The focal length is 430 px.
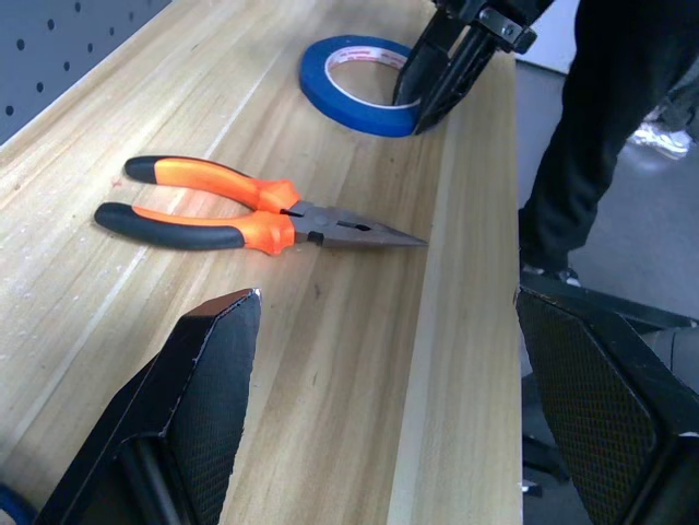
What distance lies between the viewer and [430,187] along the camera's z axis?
0.868ft

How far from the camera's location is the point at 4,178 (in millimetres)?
209

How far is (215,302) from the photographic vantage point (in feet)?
0.29

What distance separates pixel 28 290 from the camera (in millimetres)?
180

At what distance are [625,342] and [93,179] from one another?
23.6cm

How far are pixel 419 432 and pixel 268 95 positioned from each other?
22.8cm

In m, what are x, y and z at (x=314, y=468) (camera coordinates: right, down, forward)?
(-0.014, 0.077, 0.163)

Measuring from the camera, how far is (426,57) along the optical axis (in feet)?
0.94

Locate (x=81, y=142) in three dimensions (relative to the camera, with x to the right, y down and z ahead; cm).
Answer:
(-14.4, -6.6, 22.9)

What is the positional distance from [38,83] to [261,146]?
0.12 meters

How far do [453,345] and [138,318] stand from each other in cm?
14.2

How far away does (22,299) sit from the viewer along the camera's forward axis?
7.01 inches

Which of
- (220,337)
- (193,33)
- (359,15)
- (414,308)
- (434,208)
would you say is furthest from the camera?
(359,15)

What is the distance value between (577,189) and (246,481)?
0.88 metres

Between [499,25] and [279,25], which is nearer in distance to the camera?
[499,25]

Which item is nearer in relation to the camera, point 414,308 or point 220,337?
point 220,337

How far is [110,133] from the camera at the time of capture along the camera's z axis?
0.777ft

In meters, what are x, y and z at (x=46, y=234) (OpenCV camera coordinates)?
(-0.140, -0.014, 0.196)

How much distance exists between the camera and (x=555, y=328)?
8.5cm

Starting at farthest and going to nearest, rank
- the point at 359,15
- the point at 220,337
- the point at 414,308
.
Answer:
the point at 359,15
the point at 414,308
the point at 220,337

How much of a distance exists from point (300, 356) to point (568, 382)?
12.5 cm

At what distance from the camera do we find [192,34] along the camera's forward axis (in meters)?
0.31

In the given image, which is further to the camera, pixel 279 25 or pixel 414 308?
pixel 279 25
